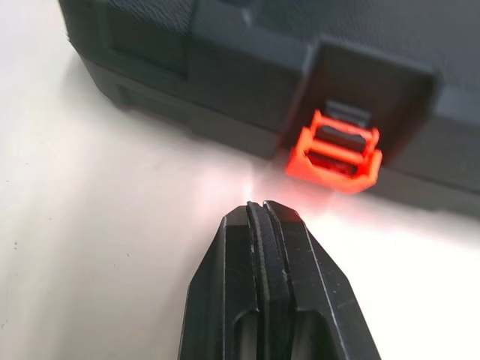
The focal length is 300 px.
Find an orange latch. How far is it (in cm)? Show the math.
Position in the image: (365, 161)
Edges: (298, 141), (379, 166)
Size in pixels = √((379 - 298)² + (166 - 141)²) = 85 px
Actual size ≈ 2.7 cm
Depth = focal length × actual size / size in pixels = 300 × 2.7 / 85 = 9.5 cm
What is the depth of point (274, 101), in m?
0.096
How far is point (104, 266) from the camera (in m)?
0.102
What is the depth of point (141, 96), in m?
0.120
